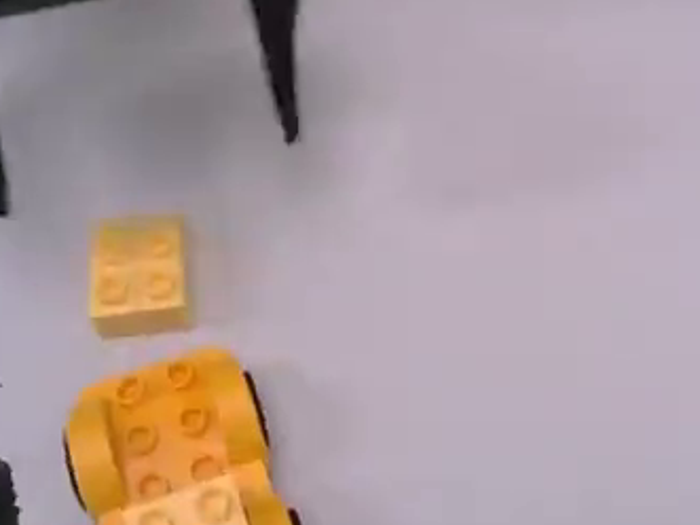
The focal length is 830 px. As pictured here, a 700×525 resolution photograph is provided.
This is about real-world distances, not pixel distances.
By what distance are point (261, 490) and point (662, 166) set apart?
0.22 metres

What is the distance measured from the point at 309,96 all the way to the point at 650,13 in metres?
0.18

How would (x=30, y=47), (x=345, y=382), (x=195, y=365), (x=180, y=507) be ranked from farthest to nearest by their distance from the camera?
(x=30, y=47) → (x=345, y=382) → (x=195, y=365) → (x=180, y=507)

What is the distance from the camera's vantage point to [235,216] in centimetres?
33.4

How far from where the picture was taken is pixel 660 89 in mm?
377

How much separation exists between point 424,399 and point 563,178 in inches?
4.61

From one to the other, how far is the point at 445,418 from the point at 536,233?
0.286ft

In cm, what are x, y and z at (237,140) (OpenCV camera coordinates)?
(-4.7, -5.2, 35.2)

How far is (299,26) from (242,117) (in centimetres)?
6.0

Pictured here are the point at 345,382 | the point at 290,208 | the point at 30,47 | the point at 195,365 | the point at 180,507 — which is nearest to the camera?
the point at 180,507

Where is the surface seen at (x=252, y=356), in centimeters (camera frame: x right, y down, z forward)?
(-3.5, 3.3, 30.6)

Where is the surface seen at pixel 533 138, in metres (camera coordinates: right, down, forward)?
(0.081, -0.055, 0.359)

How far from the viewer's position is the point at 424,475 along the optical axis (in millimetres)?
287

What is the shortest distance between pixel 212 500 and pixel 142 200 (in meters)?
0.14

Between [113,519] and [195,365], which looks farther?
[195,365]

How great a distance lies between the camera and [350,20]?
389mm

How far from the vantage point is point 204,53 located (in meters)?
0.38

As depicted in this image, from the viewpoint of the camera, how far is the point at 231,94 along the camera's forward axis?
14.33 inches

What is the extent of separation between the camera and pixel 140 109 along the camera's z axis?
35.8 centimetres

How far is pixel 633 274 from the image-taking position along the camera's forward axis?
32.8 cm

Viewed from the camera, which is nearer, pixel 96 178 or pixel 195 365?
pixel 195 365

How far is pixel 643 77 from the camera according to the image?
38.0 centimetres

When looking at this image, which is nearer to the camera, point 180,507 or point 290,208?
point 180,507
